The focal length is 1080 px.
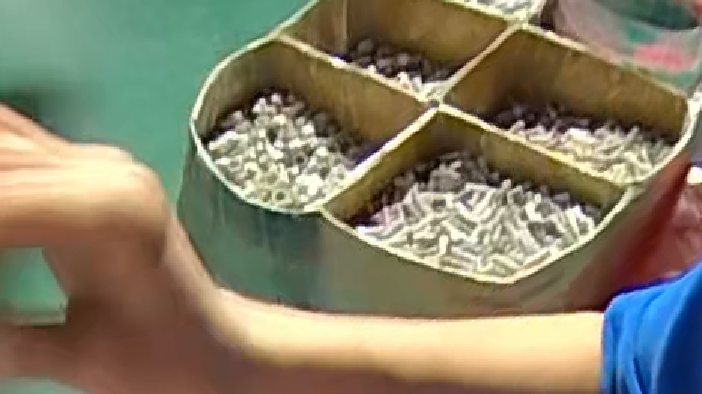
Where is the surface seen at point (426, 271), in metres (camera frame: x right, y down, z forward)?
(0.039, 0.038, 0.557)

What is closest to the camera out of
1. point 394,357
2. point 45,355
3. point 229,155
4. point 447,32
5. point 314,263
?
point 45,355

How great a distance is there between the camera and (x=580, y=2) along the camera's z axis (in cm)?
75.1

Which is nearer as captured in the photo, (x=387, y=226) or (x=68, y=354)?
(x=68, y=354)

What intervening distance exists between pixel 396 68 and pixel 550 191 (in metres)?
0.180

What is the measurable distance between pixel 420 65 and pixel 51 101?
0.993m

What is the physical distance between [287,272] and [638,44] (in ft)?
0.920

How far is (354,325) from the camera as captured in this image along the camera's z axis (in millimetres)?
388

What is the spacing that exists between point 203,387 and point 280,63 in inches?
15.34

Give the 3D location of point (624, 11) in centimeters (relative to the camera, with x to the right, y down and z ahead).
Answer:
(19.4, -13.1, 75.5)

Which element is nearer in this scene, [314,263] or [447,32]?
[314,263]

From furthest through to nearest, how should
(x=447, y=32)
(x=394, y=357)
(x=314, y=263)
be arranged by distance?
(x=447, y=32) → (x=314, y=263) → (x=394, y=357)

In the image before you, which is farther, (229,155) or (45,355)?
(229,155)

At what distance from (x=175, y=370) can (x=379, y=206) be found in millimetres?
321

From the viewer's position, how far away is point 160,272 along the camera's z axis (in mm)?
294

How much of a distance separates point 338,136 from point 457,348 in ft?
1.016

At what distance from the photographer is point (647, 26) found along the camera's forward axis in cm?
72.8

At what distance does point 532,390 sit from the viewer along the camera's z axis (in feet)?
1.347

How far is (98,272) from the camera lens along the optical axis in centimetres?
28.7

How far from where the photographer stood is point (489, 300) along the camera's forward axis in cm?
55.4

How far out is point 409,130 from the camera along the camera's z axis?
62.8 centimetres

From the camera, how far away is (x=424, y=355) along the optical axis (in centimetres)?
38.8

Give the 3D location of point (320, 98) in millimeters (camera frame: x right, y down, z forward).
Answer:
(-19, -64, 695)
